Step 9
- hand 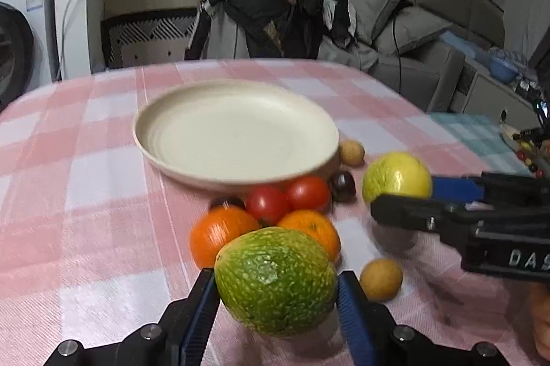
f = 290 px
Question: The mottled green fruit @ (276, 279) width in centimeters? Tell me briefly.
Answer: About 4.6 centimeters, judging by the image.

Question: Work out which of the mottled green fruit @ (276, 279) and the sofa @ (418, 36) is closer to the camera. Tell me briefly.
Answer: That's the mottled green fruit.

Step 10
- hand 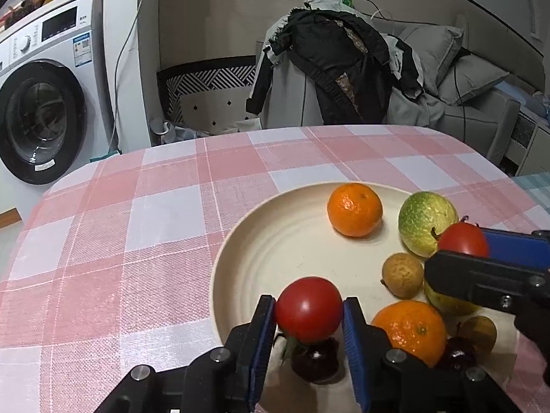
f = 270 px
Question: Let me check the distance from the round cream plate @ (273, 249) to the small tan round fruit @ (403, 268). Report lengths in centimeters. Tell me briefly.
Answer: Best guess: 8.9 centimeters.

